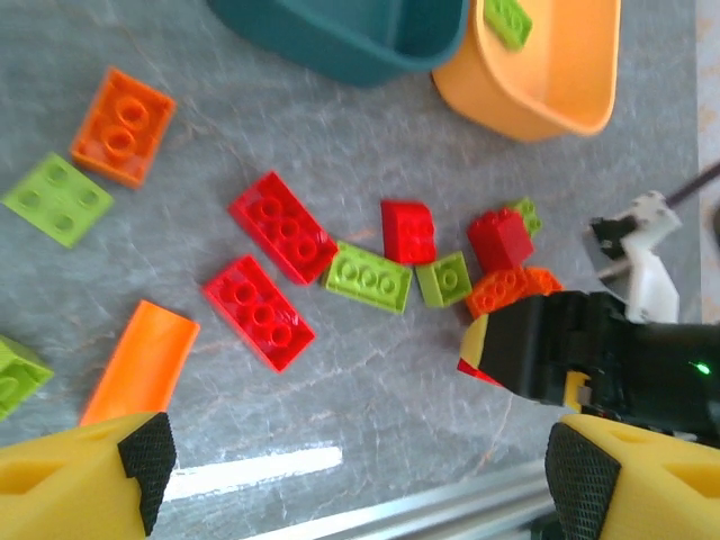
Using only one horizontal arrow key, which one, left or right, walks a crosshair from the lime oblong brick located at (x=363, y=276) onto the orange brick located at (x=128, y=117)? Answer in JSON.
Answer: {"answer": "left"}
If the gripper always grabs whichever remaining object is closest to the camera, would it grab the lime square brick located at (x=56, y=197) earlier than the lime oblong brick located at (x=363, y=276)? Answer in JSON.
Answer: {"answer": "yes"}
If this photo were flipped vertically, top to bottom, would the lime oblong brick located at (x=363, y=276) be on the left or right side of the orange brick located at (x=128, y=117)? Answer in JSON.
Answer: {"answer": "right"}
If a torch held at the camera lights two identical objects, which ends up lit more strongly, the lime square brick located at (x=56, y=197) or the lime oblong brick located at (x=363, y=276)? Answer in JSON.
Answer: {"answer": "the lime square brick"}
